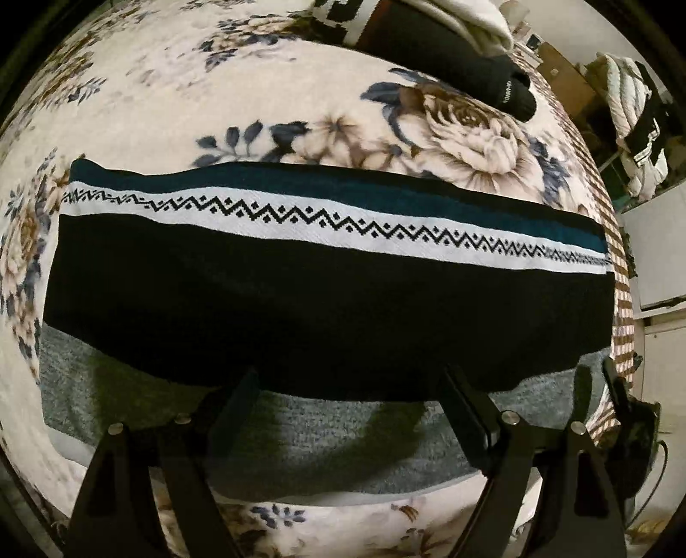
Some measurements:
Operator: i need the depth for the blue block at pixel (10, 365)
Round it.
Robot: I can't spot any blue block.
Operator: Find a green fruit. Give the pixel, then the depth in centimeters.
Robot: I don't see the green fruit anywhere in the frame.
